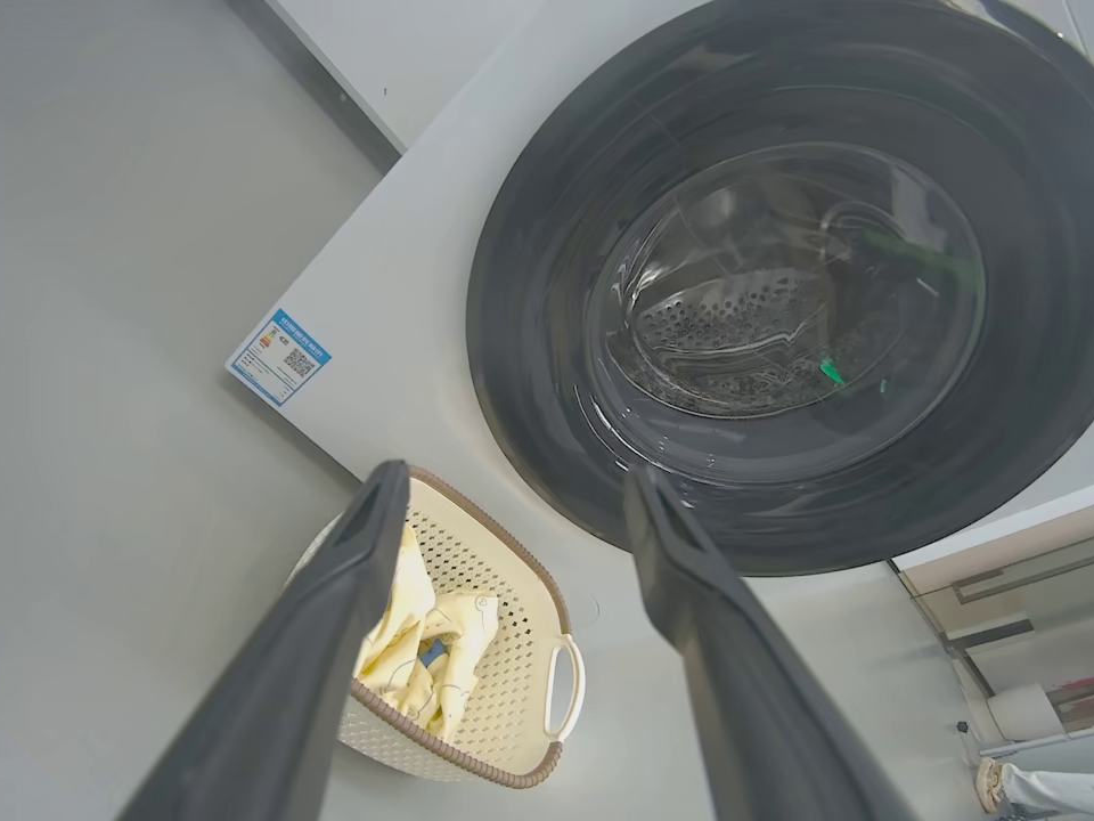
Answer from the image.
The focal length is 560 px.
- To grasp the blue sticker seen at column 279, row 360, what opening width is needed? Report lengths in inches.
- roughly 2.5 in
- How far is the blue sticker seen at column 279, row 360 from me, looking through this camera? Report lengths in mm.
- roughly 546 mm
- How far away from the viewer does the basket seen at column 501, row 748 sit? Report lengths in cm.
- roughly 52.3 cm
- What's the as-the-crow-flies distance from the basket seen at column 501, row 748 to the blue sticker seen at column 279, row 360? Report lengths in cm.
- roughly 42.4 cm
